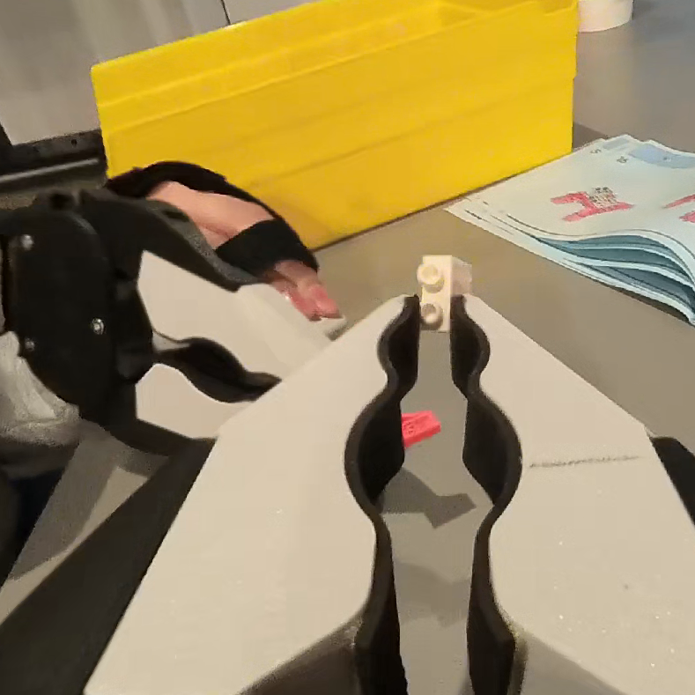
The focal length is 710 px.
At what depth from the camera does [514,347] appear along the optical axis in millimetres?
113

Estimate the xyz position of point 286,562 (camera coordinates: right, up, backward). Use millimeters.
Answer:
(-6, -24, -79)

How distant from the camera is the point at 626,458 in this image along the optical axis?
0.290 ft

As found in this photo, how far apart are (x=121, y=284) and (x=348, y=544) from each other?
0.198 m

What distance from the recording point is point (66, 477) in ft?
1.080

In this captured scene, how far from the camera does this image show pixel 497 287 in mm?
353

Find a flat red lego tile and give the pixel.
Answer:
(420, 424)

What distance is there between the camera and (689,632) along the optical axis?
0.066 metres

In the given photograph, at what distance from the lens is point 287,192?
41.3 cm

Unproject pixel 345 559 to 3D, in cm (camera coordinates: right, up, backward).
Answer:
(0.0, -2.4, -7.8)

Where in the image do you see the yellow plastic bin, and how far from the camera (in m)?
(334, 108), 0.394 m

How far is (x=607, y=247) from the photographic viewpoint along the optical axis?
0.331 metres

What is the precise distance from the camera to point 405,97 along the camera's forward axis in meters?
0.402
